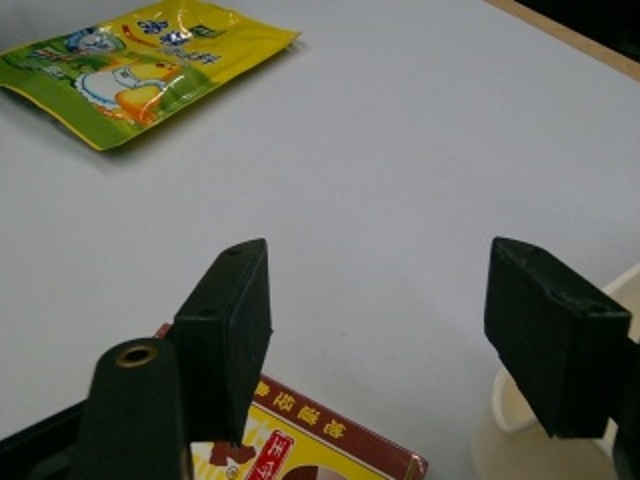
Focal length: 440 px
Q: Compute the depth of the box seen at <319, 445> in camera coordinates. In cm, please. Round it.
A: 16 cm
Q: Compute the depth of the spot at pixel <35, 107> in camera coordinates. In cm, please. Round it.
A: 32 cm
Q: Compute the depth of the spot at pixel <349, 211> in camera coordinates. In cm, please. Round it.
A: 26 cm
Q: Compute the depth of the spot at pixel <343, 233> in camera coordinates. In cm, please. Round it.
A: 25 cm
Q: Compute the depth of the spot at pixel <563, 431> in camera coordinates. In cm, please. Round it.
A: 7 cm
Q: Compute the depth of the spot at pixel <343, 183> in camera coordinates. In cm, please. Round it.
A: 28 cm
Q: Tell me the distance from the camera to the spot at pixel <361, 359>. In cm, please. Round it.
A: 20 cm
